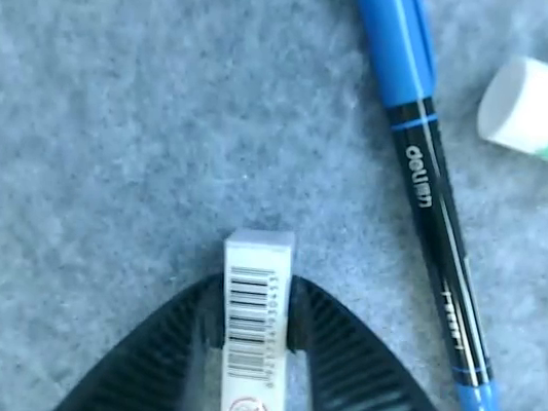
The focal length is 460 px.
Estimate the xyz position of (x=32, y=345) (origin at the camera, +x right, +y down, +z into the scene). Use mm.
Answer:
(-66, 38, 127)

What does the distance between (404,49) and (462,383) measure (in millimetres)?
87

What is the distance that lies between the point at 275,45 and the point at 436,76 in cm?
4.1

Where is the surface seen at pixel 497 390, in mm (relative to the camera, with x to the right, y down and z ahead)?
(63, 52, 130)

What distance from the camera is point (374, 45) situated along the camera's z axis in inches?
4.24

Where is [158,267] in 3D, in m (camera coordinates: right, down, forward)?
(-0.031, 0.017, 0.124)

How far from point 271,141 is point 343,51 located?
2.8 cm

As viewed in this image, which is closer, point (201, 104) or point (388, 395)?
point (388, 395)

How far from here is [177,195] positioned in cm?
12.1

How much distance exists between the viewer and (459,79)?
0.116 metres

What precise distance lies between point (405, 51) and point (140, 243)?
0.081 meters

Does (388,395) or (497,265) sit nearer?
(388,395)

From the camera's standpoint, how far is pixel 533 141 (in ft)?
0.339

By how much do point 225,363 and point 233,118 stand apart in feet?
0.202

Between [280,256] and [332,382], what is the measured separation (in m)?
0.030

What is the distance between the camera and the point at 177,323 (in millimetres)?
102

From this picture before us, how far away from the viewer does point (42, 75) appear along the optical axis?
0.377 feet

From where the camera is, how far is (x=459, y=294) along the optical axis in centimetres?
11.6

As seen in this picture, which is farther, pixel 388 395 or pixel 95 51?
pixel 95 51

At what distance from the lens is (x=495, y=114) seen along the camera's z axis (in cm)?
10.8

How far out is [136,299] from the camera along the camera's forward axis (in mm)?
125
